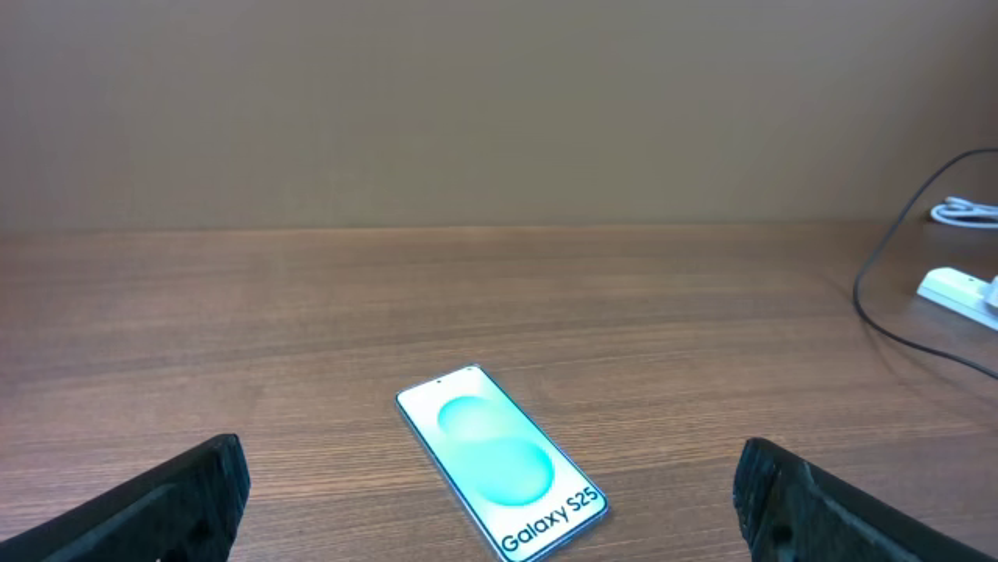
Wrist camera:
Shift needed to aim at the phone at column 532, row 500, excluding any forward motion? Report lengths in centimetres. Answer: right: 1.9 centimeters, down: 16.0 centimeters
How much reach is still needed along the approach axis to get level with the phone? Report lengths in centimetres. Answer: 12.8 centimeters
